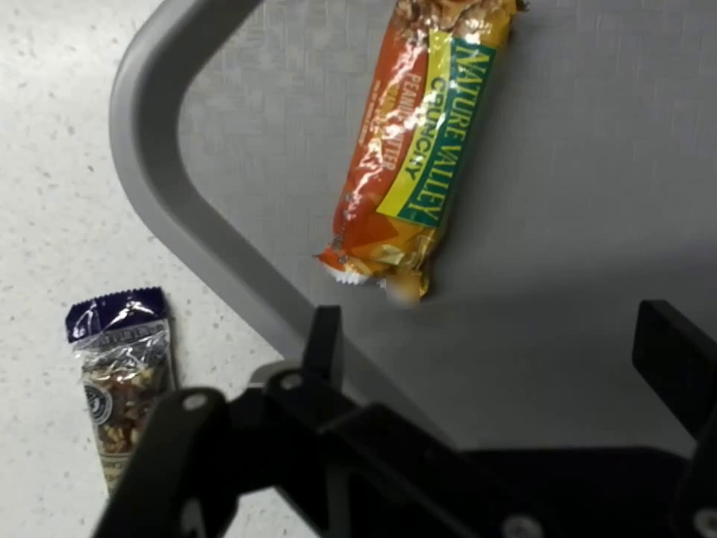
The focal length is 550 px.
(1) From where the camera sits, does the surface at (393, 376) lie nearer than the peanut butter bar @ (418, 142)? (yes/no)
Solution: No.
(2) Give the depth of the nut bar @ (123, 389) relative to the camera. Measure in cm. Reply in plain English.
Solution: From where the picture was taken, the nut bar @ (123, 389) is about 23.6 cm away.
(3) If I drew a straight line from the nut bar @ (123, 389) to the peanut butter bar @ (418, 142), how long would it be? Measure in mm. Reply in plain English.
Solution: The distance from the nut bar @ (123, 389) to the peanut butter bar @ (418, 142) is 159 mm.
